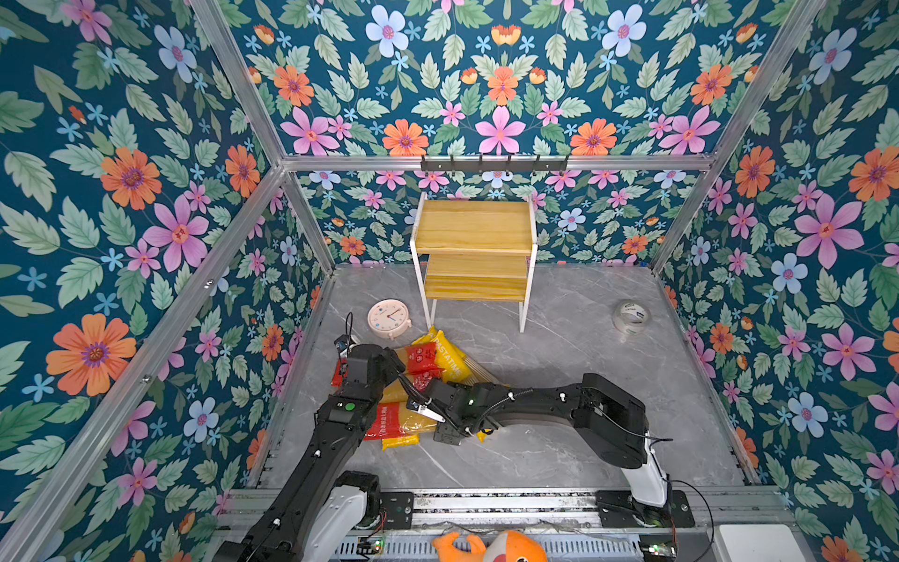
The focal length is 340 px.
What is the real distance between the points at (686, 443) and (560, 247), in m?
0.686
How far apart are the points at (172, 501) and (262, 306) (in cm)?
45.5
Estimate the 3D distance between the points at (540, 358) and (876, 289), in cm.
67.5
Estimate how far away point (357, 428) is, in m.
0.575
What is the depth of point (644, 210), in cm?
109.1
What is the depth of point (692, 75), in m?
0.792
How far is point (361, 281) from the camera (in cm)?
119.9
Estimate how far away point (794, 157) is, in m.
0.734
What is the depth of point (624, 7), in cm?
69.2
